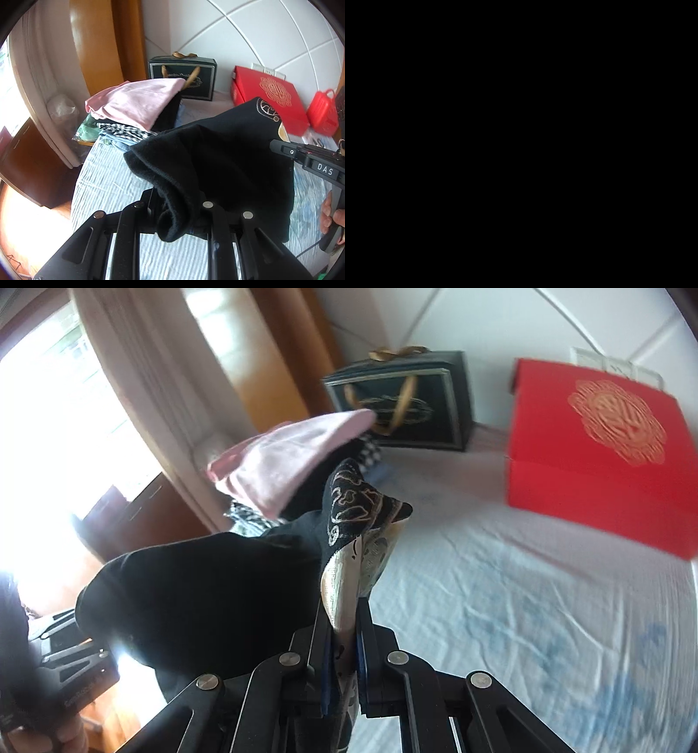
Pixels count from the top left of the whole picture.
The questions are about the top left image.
direct distance the surface at column 117, row 49–the surface at column 86, row 200:
0.628 metres.
direct distance the pale blue striped bedsheet at column 112, row 179–the dark gift bag at column 183, row 75:
0.441 metres.
direct distance the surface at column 159, row 92–the red box at column 274, row 101:
0.426 metres.
direct distance the surface at column 90, row 178–the surface at column 78, row 83:
0.816 metres.
direct distance the surface at column 189, row 238–the surface at column 247, row 89:
0.491 metres.
the surface at column 117, row 49 camera depth:
0.471 metres.
the surface at column 247, row 89 farther than the surface at column 189, row 238 by:
0.189 metres.
